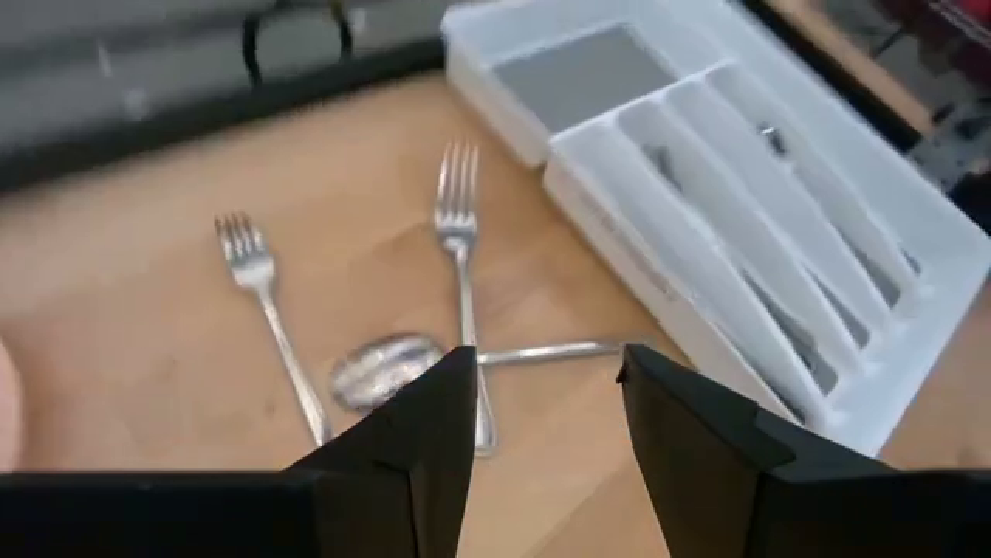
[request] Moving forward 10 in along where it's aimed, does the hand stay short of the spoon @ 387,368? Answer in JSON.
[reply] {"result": false}
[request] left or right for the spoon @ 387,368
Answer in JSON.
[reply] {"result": "left"}
